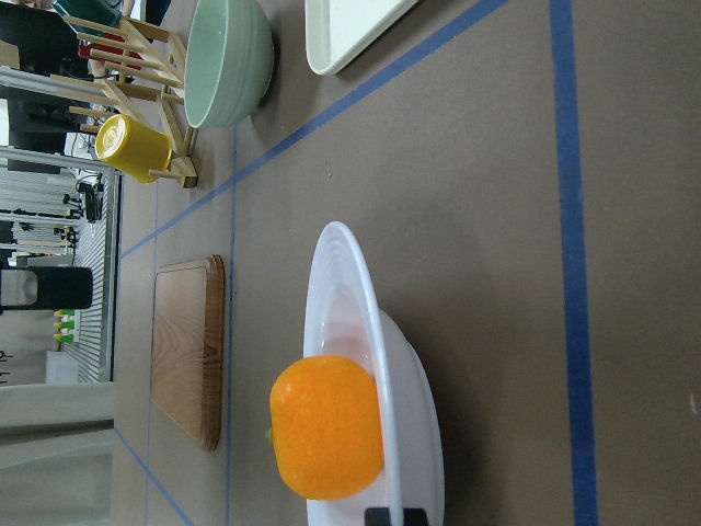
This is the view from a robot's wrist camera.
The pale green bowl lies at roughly 411 millimeters from the camera.
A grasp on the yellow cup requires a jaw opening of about 66 millimeters.
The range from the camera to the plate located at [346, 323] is 269 millimeters.
